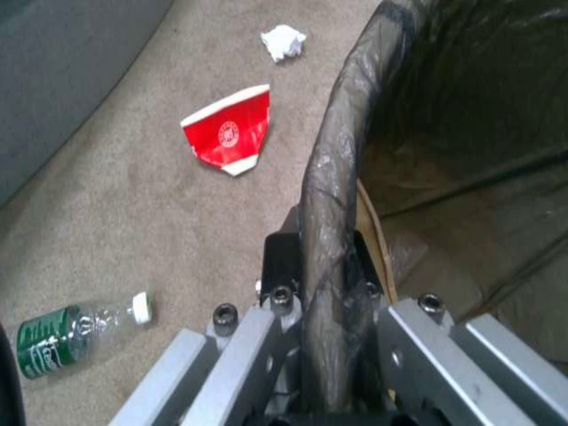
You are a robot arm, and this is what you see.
> Guess how far pixel column 270, row 194 is from the lens.
approximately 20.2 inches
> Please give distance of pixel column 174, row 96 from pixel column 168, row 223.
approximately 9.5 inches
> Kindly provide the distance between pixel column 270, row 194 and pixel column 237, row 110.
approximately 4.9 inches
> Tell me the distance from the viewpoint to pixel column 237, row 110.
approximately 19.9 inches
